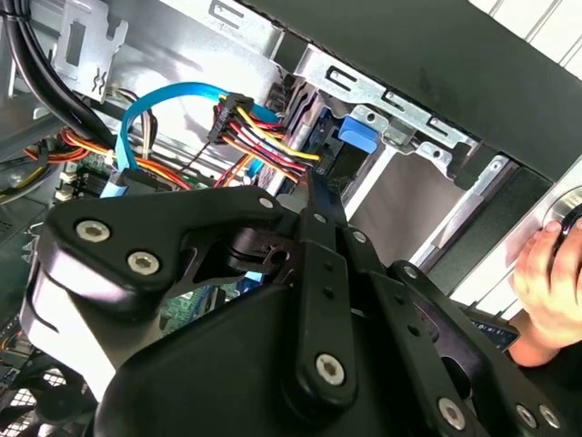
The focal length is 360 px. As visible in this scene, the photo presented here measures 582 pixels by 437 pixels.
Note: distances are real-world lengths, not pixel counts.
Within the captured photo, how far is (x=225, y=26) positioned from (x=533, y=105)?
0.12 meters

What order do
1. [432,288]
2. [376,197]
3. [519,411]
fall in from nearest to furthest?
[519,411] < [432,288] < [376,197]

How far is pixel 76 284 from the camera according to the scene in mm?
67

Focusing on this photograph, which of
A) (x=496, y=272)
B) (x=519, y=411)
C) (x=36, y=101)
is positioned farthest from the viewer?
(x=496, y=272)

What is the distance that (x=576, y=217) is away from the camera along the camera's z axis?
34.2cm

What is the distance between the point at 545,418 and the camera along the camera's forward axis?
80 mm

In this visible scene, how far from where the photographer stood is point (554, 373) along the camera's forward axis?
52.2 centimetres

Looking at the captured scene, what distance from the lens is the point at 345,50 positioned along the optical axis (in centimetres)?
12.8

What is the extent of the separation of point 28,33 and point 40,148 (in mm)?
131

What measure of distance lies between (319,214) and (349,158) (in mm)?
54

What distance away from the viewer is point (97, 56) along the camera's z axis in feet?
0.75

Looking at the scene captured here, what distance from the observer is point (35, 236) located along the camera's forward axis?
1.040ft

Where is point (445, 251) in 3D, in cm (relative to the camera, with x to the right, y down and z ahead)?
(7.5, 1.7, 17.3)

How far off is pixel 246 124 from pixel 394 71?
0.07m

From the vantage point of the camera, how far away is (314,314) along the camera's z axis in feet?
0.24

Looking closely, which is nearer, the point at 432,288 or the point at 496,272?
the point at 432,288

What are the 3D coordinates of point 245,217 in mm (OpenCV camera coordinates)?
(-13, 0, 103)

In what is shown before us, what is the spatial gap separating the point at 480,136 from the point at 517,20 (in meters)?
0.21

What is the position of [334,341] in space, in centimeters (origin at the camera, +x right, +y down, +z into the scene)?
(0.9, 2.4, 7.0)

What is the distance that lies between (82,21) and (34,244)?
208 millimetres

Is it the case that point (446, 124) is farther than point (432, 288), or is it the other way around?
point (446, 124)

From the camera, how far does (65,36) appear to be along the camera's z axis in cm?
22.2

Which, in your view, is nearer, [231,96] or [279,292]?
[279,292]
